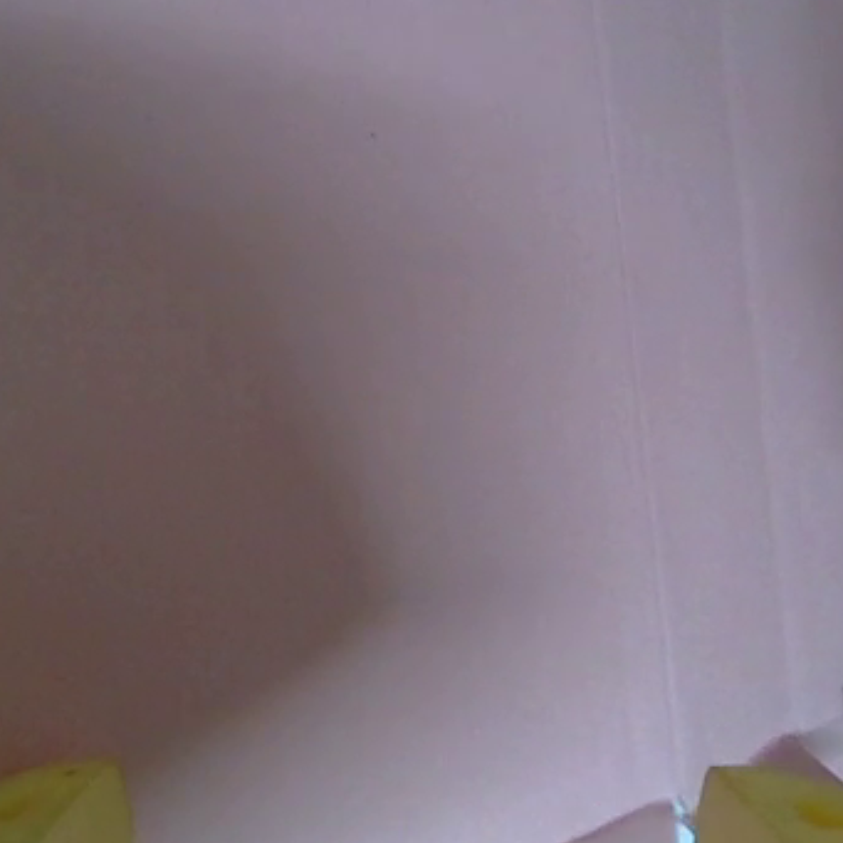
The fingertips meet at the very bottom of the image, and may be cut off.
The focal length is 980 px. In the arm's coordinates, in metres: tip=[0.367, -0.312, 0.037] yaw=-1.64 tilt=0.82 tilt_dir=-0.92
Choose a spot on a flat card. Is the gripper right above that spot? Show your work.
Flat card: pixel (228, 352)
Where the gripper would land: (189, 722)
Gap right in the image ≈ 0.004 m
Gap up in the image ≈ 0.049 m
Image right, in the arm's axes = (cos(yaw), sin(yaw)) = (cos(-1.64), sin(-1.64)) = (-0.069, -0.998)
Image up, in the arm's axes = (-sin(yaw), cos(yaw)) = (0.998, -0.069)
Move = gap right × image right + gap up × image up = 0.004 × (-0.069, -0.998) + 0.049 × (0.998, -0.069) = (0.049, -0.007) m
Goal = tip + move = (0.367, -0.312) + (0.049, -0.007) = (0.416, -0.319) m
Distance to move = √(0.049² + (-0.007)²) = 0.049 m
Lined up (within 0.02 m)? 0.049 ≥ 0.02, so no
